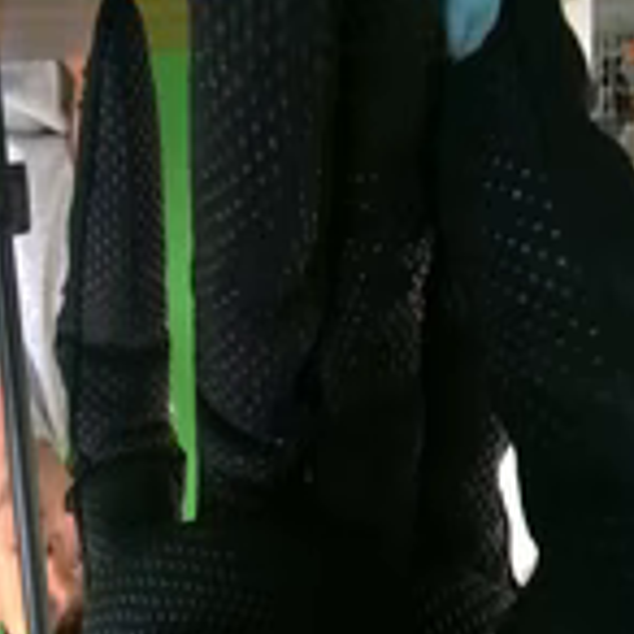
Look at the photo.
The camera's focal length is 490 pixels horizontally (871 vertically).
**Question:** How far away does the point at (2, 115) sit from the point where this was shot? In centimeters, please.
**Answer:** 35.2 centimeters.

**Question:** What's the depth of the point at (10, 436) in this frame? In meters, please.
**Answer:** 0.367 meters.

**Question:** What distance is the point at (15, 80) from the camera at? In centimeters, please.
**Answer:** 61.6 centimeters.

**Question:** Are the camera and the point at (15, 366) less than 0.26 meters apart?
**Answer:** No.

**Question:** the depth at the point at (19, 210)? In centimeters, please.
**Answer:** 35.9 centimeters.

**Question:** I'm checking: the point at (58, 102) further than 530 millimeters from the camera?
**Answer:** Yes.

